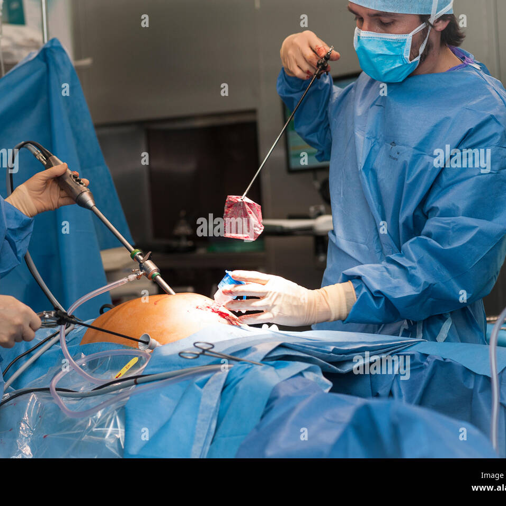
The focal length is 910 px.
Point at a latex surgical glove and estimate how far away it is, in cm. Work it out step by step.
Pixel: (287, 301)
Opposite edges: (222, 291), (352, 305)
Apparent size = √((352 − 222)² + (305 − 291)²) = 131 px
Real size ≈ 22.8 cm
Depth = focal length × real size / apparent size = 910 × 22.8 / 131 = 158.4 cm
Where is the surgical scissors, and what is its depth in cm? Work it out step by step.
Pixel: (209, 353)
Opposite edges: (177, 353), (263, 364)
Apparent size = √((263 − 177)² + (364 − 353)²) = 87 px
Real size ≈ 13.7 cm
Depth = focal length × real size / apparent size = 910 × 13.7 / 87 = 143.3 cm
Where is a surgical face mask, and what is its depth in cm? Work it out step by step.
Pixel: (388, 53)
Opposite edges: (356, 54), (423, 53)
Apparent size = √((423 − 356)² + (54 − 53)²) = 67 px
Real size ≈ 12.3 cm
Depth = focal length × real size / apparent size = 910 × 12.3 / 67 = 167.1 cm
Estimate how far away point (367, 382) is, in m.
1.530
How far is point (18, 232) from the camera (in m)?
1.744
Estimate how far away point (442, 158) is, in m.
1.623
